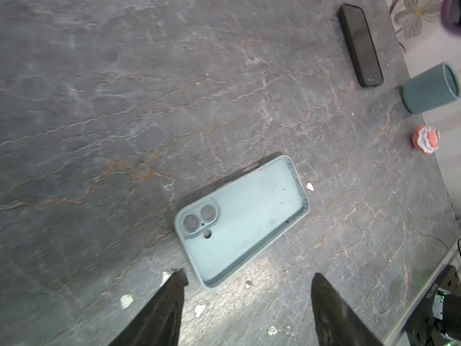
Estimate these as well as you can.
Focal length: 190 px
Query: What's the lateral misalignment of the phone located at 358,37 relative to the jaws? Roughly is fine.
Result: 8 inches right
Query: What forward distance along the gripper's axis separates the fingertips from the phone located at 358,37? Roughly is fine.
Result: 14 inches
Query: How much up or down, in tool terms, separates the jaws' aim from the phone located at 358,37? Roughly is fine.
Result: 5 inches up
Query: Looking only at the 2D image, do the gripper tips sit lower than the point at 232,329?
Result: no
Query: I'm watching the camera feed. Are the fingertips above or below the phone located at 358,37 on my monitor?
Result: below
